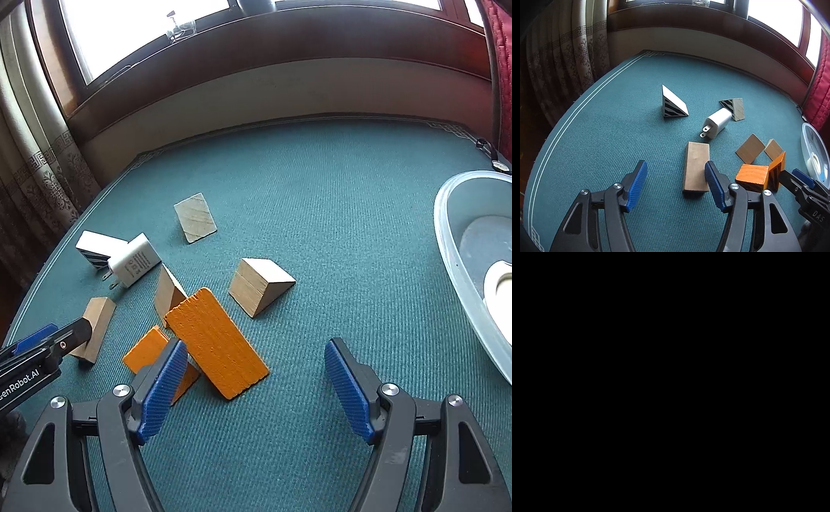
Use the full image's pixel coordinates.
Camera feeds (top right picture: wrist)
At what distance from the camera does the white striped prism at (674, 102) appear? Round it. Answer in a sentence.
Relative to the camera, the white striped prism at (674, 102) sits at a depth of 7 in.

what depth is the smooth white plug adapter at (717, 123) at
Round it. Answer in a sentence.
From the lens, the smooth white plug adapter at (717, 123) is about 6 in away.

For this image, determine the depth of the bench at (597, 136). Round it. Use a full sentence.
The distance between the camera and the bench at (597, 136) comes out to 6 in.

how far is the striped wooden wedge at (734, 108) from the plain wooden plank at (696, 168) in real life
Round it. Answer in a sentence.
Measured point to point, the plain wooden plank at (696, 168) and the striped wooden wedge at (734, 108) are 5 in apart.

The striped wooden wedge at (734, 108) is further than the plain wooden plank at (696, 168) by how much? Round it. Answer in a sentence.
The striped wooden wedge at (734, 108) is more remote from the camera than the plain wooden plank at (696, 168) by 3 in.

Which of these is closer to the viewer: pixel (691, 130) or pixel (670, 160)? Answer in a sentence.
Between pixel (670, 160) and pixel (691, 130), the nearer to the camera turns out to be pixel (670, 160).

